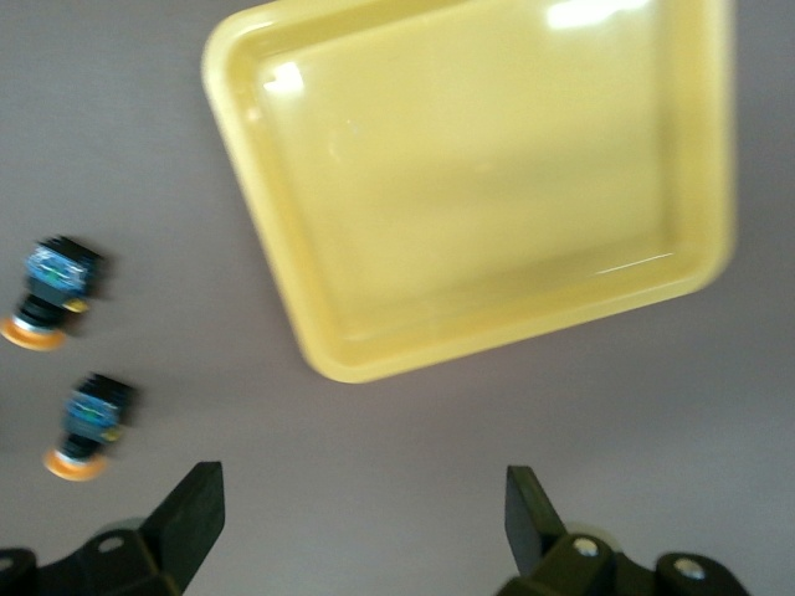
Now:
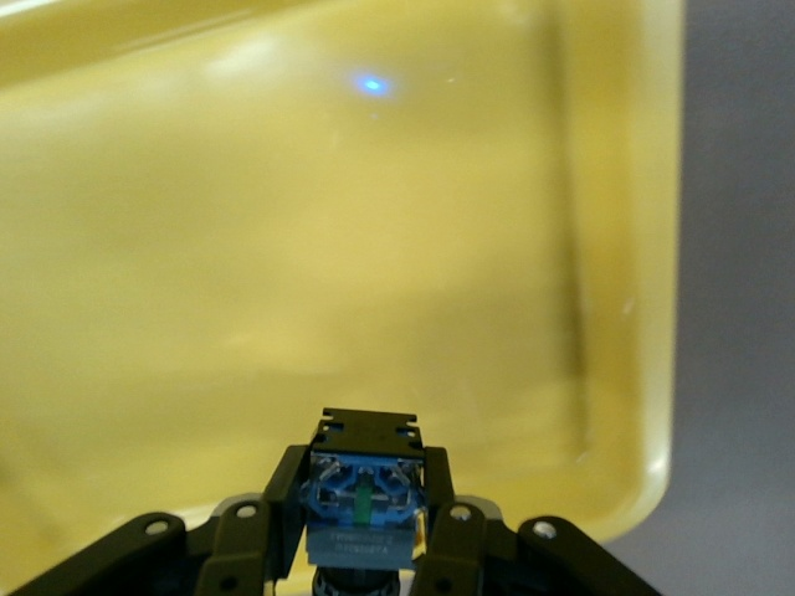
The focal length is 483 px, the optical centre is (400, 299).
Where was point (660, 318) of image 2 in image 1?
[721, 131]
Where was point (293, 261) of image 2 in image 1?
[521, 118]
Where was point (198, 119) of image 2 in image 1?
[484, 37]
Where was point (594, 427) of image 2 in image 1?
[682, 224]
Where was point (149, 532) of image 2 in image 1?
on the gripper
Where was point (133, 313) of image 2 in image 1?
[427, 153]
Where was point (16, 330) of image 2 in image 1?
[357, 167]
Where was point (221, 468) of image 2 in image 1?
[456, 267]
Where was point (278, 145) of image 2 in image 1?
[522, 51]
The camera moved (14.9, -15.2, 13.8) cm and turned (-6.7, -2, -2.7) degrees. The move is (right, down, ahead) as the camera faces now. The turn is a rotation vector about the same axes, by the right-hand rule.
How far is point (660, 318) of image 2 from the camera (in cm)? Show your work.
In image 1: (721, 131)
Lens distortion: small
With the camera's turn undone = (721, 131) rotated by (6.7, 2, 2.7) degrees = (772, 77)
Shift in y = 77 - 318 = -241 px
Pixels from centre = 77 - 299 = -222 px
Depth = (focal length · move down - pixels from centre · move ahead) / shift = (483 · (-15.2) - (-222) · 13.8) / (-241) = (-7341.6 - (-3063.6)) / (-241) = -4278 / (-241) = 17.8 cm
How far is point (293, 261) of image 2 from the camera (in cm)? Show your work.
In image 1: (521, 118)
Lens distortion: small
With the camera's turn undone = (521, 118) rotated by (6.7, 2, 2.7) degrees = (556, 55)
Shift in x = 556 - 293 = 263 px
Pixels from centre = 556 - 400 = 156 px
Depth = (focal length · move right - pixels from centre · move ahead) / shift = (483 · 14.9 - 156 · 13.8) / 263 = (7196.7 - 2152.8) / 263 = 5043.9 / 263 = 19.2 cm
